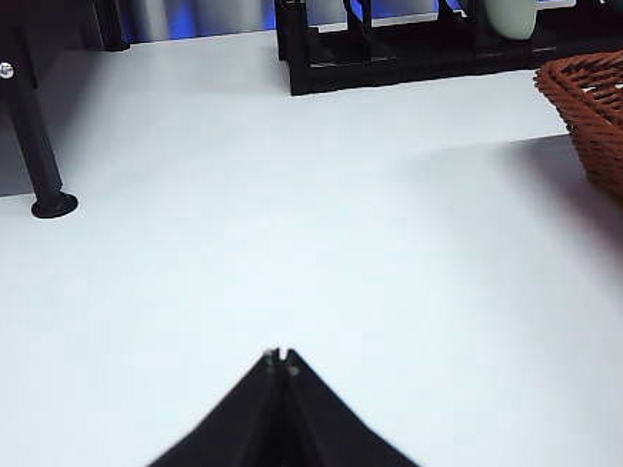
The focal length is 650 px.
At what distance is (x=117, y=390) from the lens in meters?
0.277

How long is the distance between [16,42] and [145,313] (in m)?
0.168

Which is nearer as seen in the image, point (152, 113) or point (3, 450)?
point (3, 450)

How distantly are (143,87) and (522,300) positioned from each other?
0.433 meters

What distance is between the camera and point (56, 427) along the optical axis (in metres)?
0.260

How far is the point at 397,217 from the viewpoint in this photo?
39.0 centimetres

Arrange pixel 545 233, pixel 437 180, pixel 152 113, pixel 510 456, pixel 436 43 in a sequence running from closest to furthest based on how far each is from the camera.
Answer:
pixel 510 456 < pixel 545 233 < pixel 437 180 < pixel 152 113 < pixel 436 43

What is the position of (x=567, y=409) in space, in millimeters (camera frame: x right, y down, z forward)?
(101, 69, 261)

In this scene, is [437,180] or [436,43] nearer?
[437,180]

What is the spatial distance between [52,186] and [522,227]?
0.933 ft

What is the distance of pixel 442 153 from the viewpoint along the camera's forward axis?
462 millimetres

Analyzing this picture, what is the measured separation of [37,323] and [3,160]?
221 mm

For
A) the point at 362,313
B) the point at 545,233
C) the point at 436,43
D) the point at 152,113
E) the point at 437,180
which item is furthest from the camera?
the point at 436,43

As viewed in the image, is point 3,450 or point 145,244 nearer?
point 3,450

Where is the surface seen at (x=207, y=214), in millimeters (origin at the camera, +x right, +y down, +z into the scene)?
(-65, -12, 403)

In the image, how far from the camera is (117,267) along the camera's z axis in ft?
1.170

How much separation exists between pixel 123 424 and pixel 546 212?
265 mm

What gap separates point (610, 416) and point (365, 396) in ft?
0.308

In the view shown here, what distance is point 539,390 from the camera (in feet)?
0.884

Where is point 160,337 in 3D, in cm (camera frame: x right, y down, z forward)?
(-7.2, 5.0, 30.5)

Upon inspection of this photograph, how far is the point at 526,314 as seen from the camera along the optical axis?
12.20 inches

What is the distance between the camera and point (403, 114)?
524mm

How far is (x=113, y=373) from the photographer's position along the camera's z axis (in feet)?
0.939
